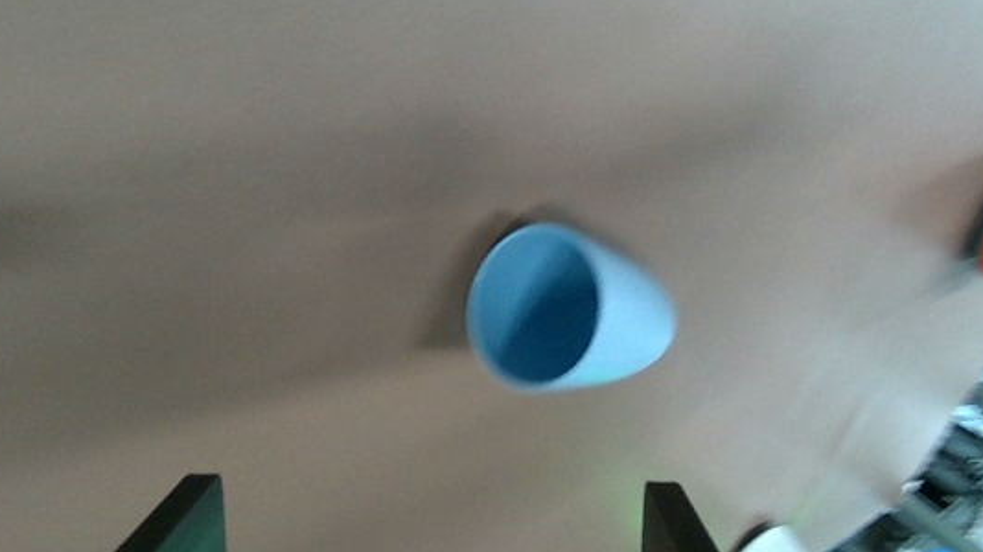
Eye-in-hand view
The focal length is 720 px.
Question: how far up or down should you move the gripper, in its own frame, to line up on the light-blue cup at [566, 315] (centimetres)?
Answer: Up by 0.6 cm

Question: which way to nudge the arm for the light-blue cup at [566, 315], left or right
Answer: Right

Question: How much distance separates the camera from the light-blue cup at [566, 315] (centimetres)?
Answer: 39.7 cm

